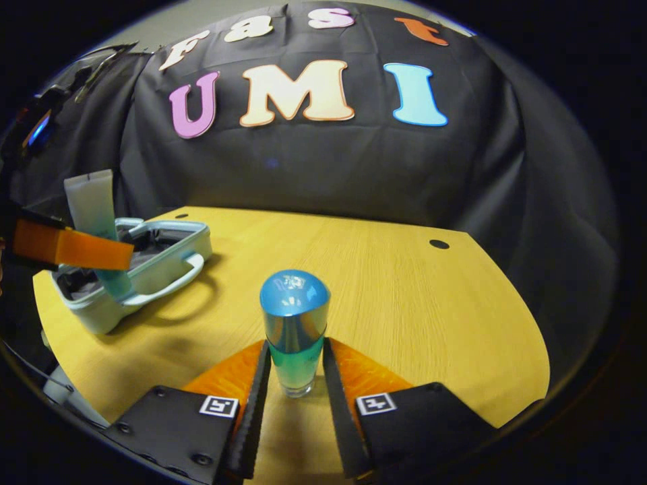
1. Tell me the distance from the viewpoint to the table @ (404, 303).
It's 31.6 cm away.
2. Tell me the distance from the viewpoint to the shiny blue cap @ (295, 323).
It's 9.3 cm away.
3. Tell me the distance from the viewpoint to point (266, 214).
It's 70.4 cm away.
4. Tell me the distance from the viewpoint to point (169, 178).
It's 73.8 cm away.
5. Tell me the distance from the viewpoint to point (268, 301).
It's 9.5 cm away.
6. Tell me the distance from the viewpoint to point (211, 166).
It's 68.2 cm away.
